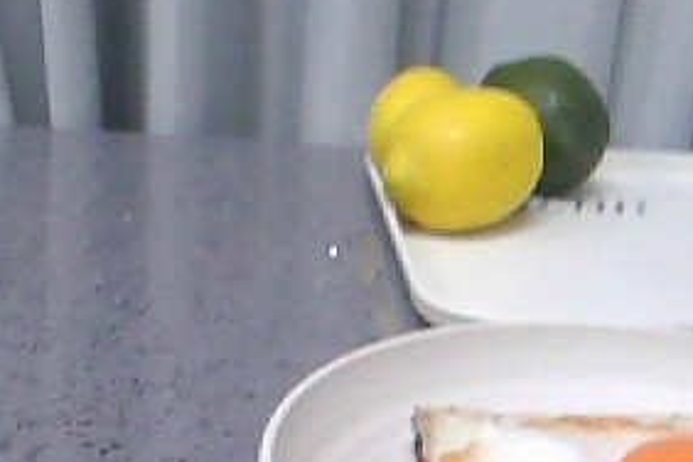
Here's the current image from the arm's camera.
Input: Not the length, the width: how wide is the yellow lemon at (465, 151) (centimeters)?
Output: 7.3
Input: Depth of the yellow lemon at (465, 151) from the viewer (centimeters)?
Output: 52.7
